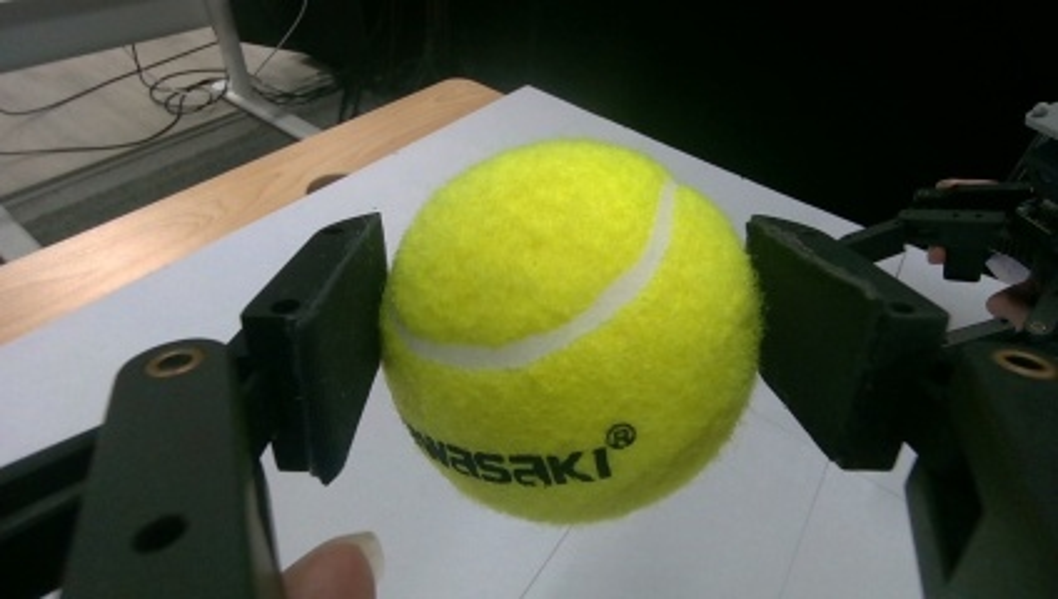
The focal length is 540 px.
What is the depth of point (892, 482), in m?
0.29
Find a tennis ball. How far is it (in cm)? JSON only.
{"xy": [570, 303], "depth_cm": 6.5}
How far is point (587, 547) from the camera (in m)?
0.25
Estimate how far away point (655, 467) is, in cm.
7.2
